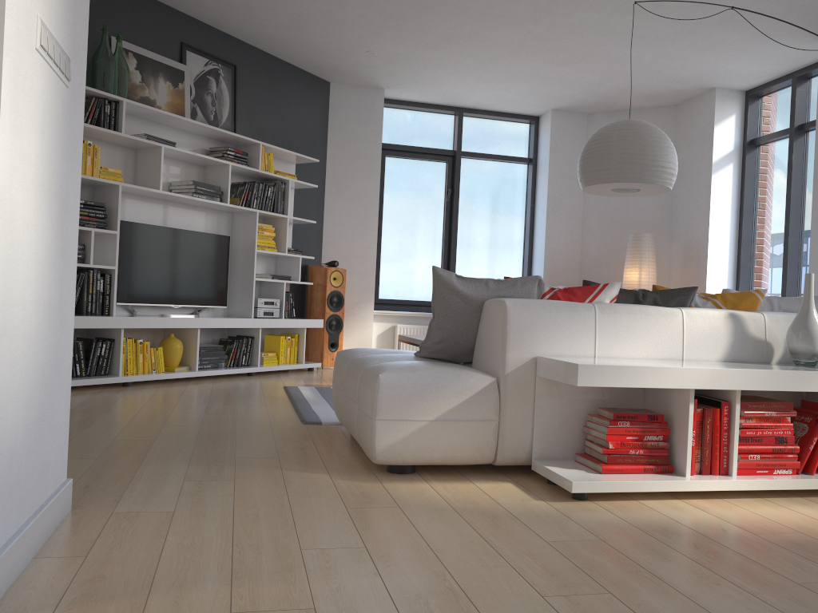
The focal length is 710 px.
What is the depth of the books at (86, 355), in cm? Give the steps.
Endpoints: (86, 337), (84, 376)
Real size ≈ 26.9 cm
Size in the image = sqrt((86 - 84)^2 + (376 - 337)^2) = 39 px
Depth = focal length * real size / size in the image = 710 * 26.9 / 39 = 489.7 cm
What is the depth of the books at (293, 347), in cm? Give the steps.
Endpoints: (289, 333), (291, 364)
Real size ≈ 29.2 cm
Size in the image = sqrt((291 - 289)^2 + (364 - 333)^2) = 31 px
Depth = focal length * real size / size in the image = 710 * 29.2 / 31 = 668.8 cm
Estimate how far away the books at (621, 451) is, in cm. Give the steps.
Endpoints: (584, 444), (668, 455)
Real size ≈ 33.3 cm
Size in the image = sqrt((668 - 584)^2 + (455 - 444)^2) = 85 px
Depth = focal length * real size / size in the image = 710 * 33.3 / 85 = 278.2 cm
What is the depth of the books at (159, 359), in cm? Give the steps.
Endpoints: (157, 347), (160, 373)
Real size ≈ 20.1 cm
Size in the image = sqrt((160 - 157)^2 + (373 - 347)^2) = 26 px
Depth = focal length * real size / size in the image = 710 * 20.1 / 26 = 548.9 cm
